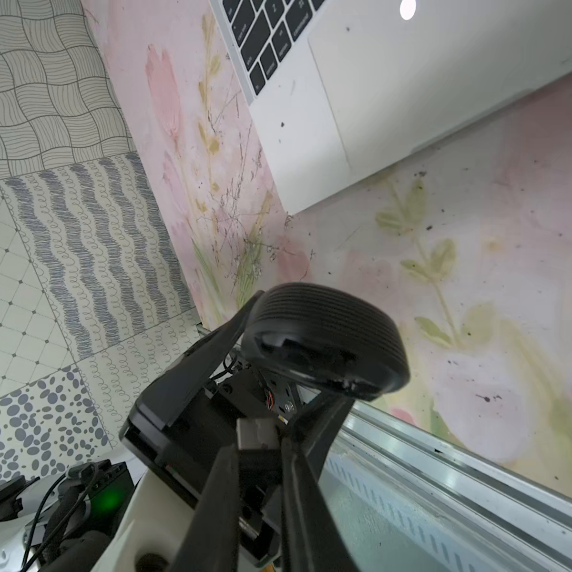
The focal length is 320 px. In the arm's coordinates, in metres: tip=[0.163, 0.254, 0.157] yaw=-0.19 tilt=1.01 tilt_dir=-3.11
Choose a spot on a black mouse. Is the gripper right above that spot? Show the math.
Black mouse: at (323, 337)
Where the gripper would land: (512, 287)
Gap right in the picture ~ -0.010 m
Gap up in the picture ~ 0.025 m (as if seen from straight overhead; perspective puts the point's pixel below the landing spot)
Picture right, in the arm's axes = (cos(yaw), sin(yaw)) = (cos(-0.19), sin(-0.19)) = (0.982, -0.189)
Picture up, in the arm's axes = (-sin(yaw), cos(yaw)) = (0.189, 0.982)
Move = gap right * picture right + gap up * picture up = -0.010 * (0.982, -0.189) + 0.025 * (0.189, 0.982) = (-0.005, 0.026) m
Goal = tip + move = (0.163, 0.254) + (-0.005, 0.026) = (0.158, 0.280) m
Distance to move = sqrt((-0.005)**2 + 0.026**2) = 0.026 m
Lined up (within 0.02 m)? 0.026 >= 0.02, so no
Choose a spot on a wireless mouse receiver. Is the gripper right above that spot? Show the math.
Wireless mouse receiver: at (255, 433)
Where the gripper would land: (512, 287)
Gap right in the picture ~ -0.004 m
Gap up in the picture ~ 0.007 m (as if seen from straight overhead; perspective puts the point's pixel below the landing spot)
Picture right, in the arm's axes = (cos(yaw), sin(yaw)) = (cos(-0.19), sin(-0.19)) = (0.982, -0.189)
Picture up, in the arm's axes = (-sin(yaw), cos(yaw)) = (0.189, 0.982)
Move = gap right * picture right + gap up * picture up = -0.004 * (0.982, -0.189) + 0.007 * (0.189, 0.982) = (-0.003, 0.008) m
Goal = tip + move = (0.163, 0.254) + (-0.003, 0.008) = (0.160, 0.262) m
Distance to move = sqrt((-0.003)**2 + 0.008**2) = 0.009 m
Lined up (within 0.02 m)? 0.009 < 0.02, so yes
